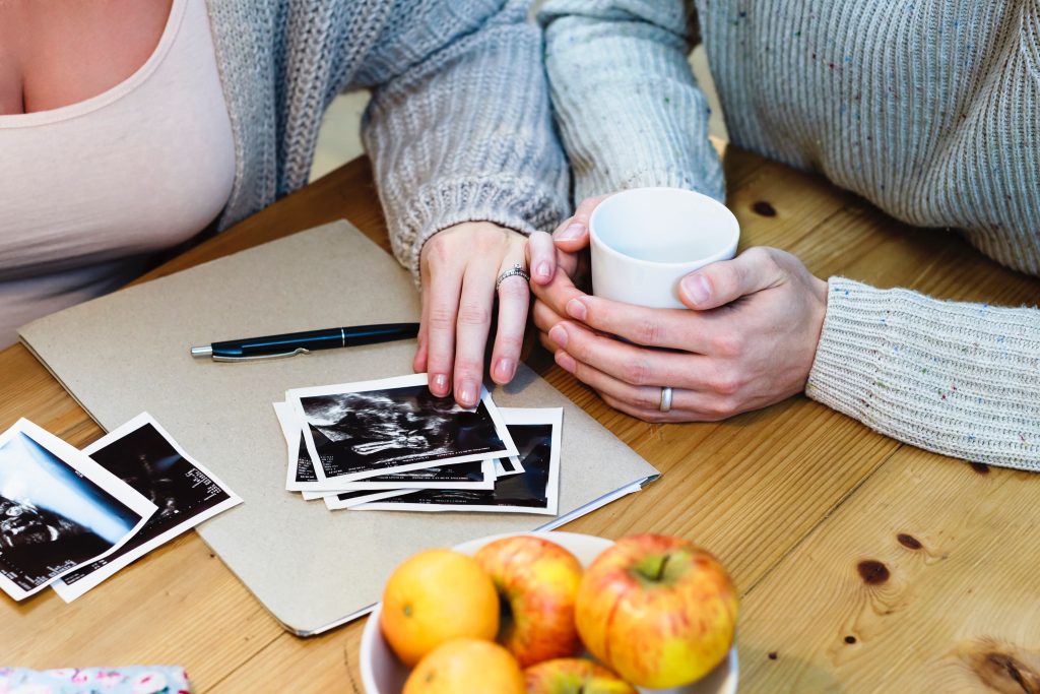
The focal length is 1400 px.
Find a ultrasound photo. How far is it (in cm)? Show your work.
Position in the image: (394, 428)
Endpoints: (305, 428), (507, 432)
Span in pixels = sqrt((507 - 305)^2 + (432 - 428)^2) = 202 px
Actual span ≈ 11.6 cm
Distance from the camera = focal length * actual span / span in pixels = 1400 * 11.6 / 202 = 80.4 cm
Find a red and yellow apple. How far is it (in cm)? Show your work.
Position in the image: (656, 610)
Endpoints: (581, 582), (731, 639)
Span in pixels = sqrt((731 - 581)^2 + (639 - 582)^2) = 160 px
Actual span ≈ 6.7 cm
Distance from the camera = focal length * actual span / span in pixels = 1400 * 6.7 / 160 = 58.6 cm
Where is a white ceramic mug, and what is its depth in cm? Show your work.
Position in the image: (656, 243)
Endpoints: (592, 266), (732, 215)
Span in pixels = sqrt((732 - 592)^2 + (266 - 215)^2) = 149 px
Actual span ≈ 8.7 cm
Distance from the camera = focal length * actual span / span in pixels = 1400 * 8.7 / 149 = 81.7 cm
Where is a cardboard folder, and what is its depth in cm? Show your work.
Position in the image: (245, 420)
Endpoints: (52, 315), (557, 523)
Span in pixels = sqrt((557 - 52)^2 + (523 - 315)^2) = 546 px
Actual span ≈ 32.4 cm
Distance from the camera = focal length * actual span / span in pixels = 1400 * 32.4 / 546 = 83.1 cm
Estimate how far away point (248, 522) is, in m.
0.751
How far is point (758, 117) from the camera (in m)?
1.055
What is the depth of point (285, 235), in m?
0.971
